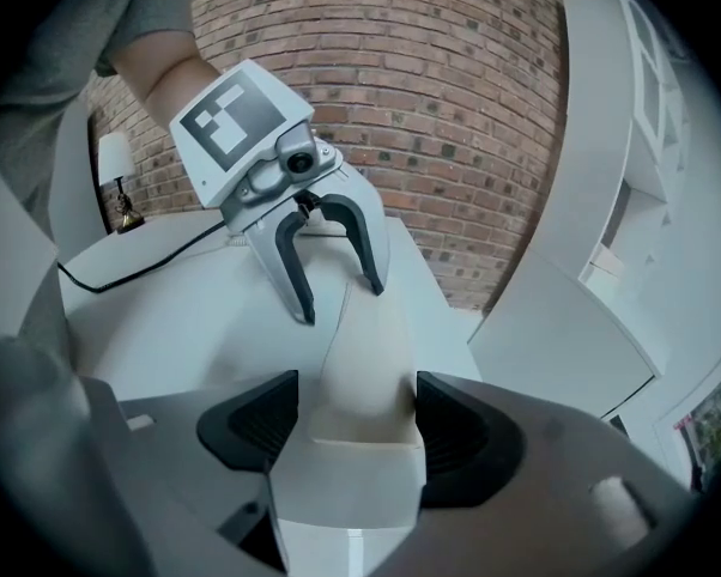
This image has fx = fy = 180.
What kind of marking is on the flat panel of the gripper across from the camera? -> A black and white square marker
Tell me how far it is between the spot @ (362, 377) and point (447, 177). In inches, please. -> 24.4 inches
am i right that the spot @ (362, 377) is further from camera than point (358, 333) -> no
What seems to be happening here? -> Two grippers appear to be handling a pale, open-ended object over a white surface.
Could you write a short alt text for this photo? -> A wide-angle view from a gripper holding a pale object, with a second gripper reaching in and a brick wall behind.
